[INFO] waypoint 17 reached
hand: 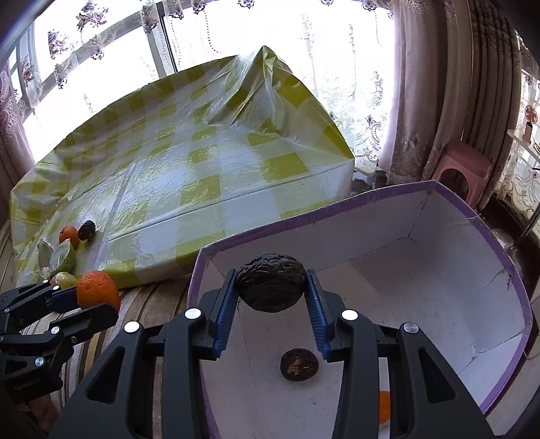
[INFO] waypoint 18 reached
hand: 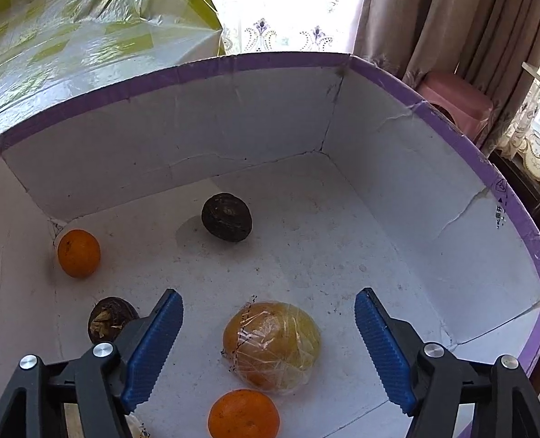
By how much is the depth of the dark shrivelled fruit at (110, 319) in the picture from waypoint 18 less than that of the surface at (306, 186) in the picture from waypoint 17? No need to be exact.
79 mm

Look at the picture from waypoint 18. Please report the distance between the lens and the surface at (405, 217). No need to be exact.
219 mm

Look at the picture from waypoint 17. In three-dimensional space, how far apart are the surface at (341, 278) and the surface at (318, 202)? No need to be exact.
119 mm

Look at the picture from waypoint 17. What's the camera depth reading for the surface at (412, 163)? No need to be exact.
864 mm

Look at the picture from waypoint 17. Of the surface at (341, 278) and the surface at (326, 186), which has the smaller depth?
the surface at (326, 186)

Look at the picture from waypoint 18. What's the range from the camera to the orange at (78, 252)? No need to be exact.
174 mm

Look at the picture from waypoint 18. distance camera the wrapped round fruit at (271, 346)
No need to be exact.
151 mm

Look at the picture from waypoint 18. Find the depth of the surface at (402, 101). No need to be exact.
187 mm

